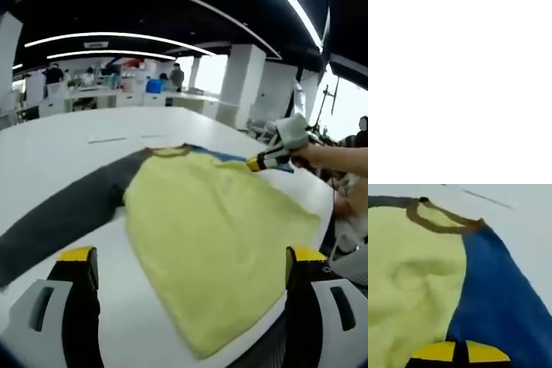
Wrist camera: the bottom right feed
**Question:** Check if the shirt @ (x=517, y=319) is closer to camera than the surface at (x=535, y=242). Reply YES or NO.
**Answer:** YES

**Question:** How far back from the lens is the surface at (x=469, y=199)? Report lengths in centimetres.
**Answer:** ~34.6 cm

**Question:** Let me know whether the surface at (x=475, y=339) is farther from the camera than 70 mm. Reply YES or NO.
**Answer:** YES

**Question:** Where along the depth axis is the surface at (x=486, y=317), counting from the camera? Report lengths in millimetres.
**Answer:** ~151 mm

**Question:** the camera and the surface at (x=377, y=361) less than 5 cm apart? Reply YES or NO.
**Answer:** NO

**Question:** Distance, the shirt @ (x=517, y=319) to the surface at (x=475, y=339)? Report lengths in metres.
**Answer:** ~0.045 m

